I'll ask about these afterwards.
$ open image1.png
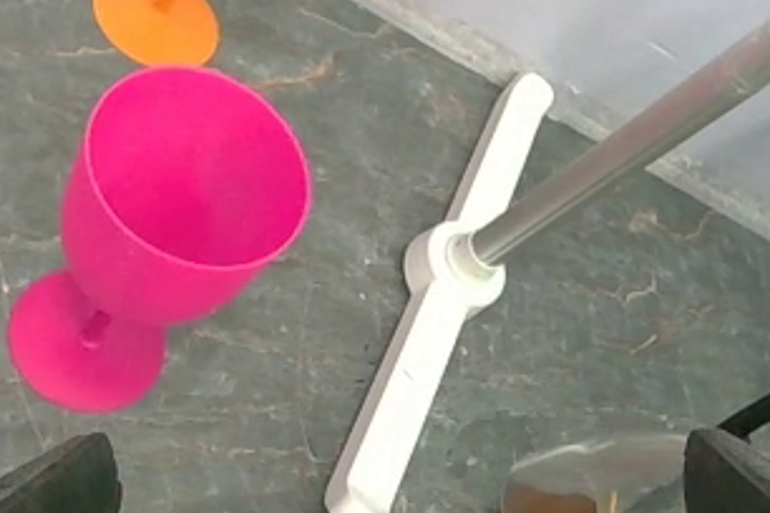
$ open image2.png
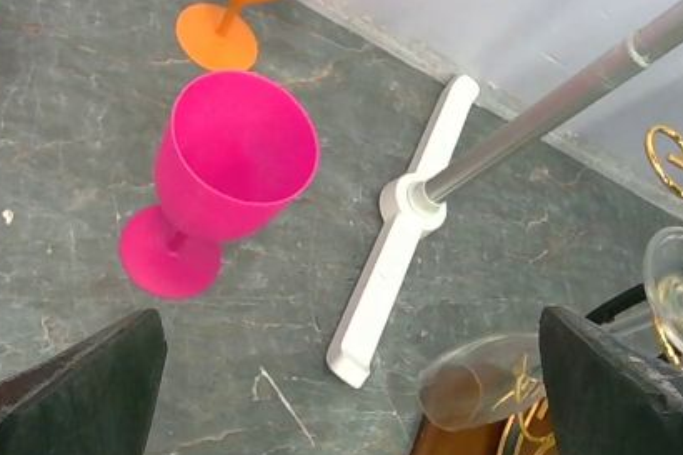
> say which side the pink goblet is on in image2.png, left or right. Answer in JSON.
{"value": "left"}
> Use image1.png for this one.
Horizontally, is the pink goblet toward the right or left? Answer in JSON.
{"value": "left"}
